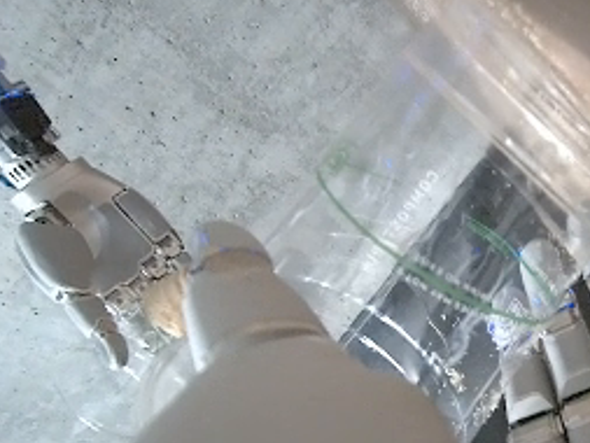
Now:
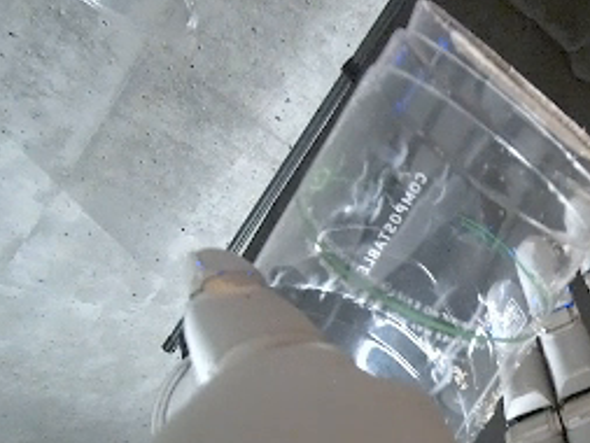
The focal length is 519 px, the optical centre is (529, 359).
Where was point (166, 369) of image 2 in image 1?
out of view
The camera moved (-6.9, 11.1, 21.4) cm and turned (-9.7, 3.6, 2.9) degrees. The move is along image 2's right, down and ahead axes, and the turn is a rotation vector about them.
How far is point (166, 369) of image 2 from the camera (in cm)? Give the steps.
In image 1: out of view, so can't triangulate
Estimated depth ≈ 115.2 cm
